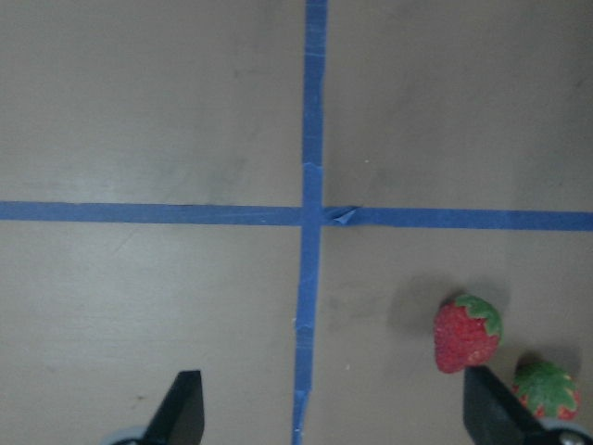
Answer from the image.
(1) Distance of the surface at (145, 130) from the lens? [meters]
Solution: 0.207
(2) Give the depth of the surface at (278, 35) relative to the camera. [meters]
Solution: 0.196
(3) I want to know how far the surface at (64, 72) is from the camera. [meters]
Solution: 0.201
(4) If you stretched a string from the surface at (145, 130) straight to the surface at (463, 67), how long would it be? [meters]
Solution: 0.153
